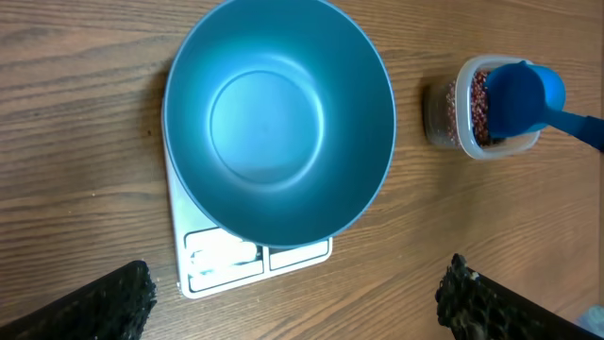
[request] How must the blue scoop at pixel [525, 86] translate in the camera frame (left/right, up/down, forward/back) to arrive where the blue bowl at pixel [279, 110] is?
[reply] Left: 0.271 metres, then down: 0.043 metres, then back: 0.078 metres.
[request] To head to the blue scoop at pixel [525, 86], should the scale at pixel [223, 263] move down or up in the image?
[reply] Up.
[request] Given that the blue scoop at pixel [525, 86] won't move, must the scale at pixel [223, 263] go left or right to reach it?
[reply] Right.
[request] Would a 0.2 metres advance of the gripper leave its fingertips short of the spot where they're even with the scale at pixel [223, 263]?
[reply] Nope.
